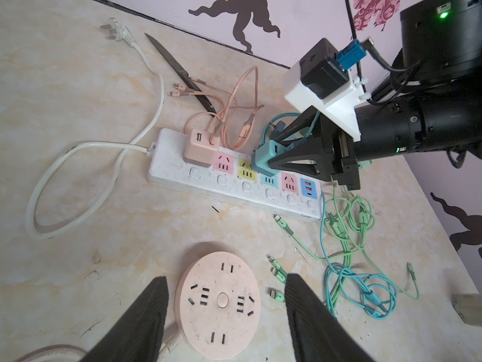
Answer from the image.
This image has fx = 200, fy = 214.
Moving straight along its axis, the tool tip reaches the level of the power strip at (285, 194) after 22.7 centimeters.
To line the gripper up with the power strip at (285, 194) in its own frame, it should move 10.3 centimeters to the right and 9.5 centimeters down.
